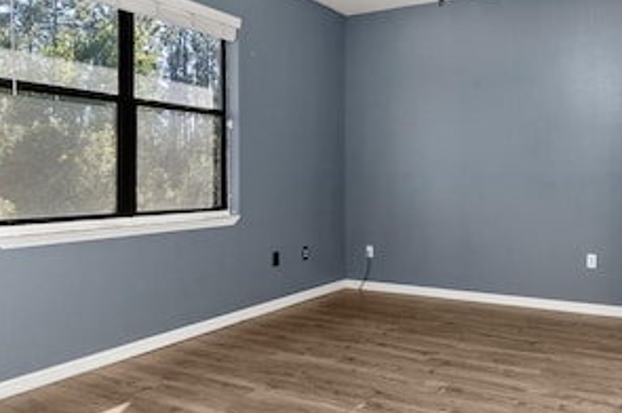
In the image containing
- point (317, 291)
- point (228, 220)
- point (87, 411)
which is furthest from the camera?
point (317, 291)

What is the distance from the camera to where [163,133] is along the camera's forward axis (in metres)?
4.05

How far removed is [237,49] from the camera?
4452mm

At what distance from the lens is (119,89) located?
12.2ft

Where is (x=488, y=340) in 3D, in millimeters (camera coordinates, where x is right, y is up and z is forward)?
(1248, -931, 3821)

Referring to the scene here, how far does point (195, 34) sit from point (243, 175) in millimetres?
1112

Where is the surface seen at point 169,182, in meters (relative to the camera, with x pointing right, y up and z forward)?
(-0.96, 0.18, 4.11)

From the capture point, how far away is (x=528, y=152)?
4.69m

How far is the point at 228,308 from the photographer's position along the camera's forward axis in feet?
14.5

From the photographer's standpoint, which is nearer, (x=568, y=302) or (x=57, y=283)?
(x=57, y=283)

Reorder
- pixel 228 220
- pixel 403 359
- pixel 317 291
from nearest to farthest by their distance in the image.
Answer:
pixel 403 359, pixel 228 220, pixel 317 291

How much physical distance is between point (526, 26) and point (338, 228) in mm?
2608

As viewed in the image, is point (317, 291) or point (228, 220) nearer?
point (228, 220)

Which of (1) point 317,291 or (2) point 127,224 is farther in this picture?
(1) point 317,291

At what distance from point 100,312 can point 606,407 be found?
288 cm

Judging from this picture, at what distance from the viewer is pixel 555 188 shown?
4.56 meters

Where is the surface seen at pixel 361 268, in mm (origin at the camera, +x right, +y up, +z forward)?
(541, -624, 5704)

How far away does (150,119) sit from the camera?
156 inches

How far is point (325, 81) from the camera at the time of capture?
5.47m

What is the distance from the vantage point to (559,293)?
4569 millimetres

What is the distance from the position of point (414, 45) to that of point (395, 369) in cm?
324

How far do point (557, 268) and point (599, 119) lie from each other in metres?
1.30

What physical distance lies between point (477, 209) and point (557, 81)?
4.34 ft
